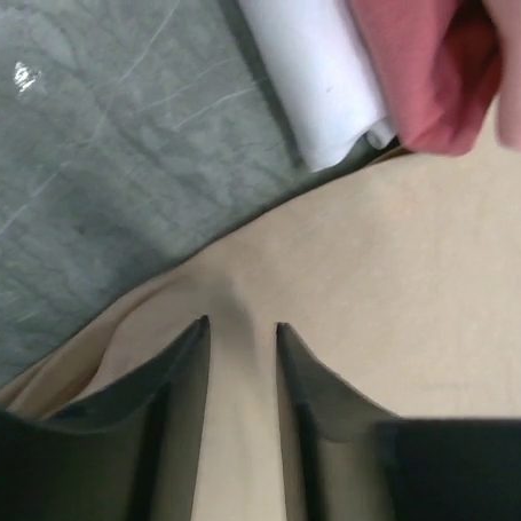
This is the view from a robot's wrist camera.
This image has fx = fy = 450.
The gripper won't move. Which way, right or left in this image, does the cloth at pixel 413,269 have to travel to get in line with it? Left.
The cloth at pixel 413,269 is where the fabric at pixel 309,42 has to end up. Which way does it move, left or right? Right.
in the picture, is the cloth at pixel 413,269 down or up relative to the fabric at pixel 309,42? Down.
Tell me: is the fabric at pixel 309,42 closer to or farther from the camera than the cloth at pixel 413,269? Closer.
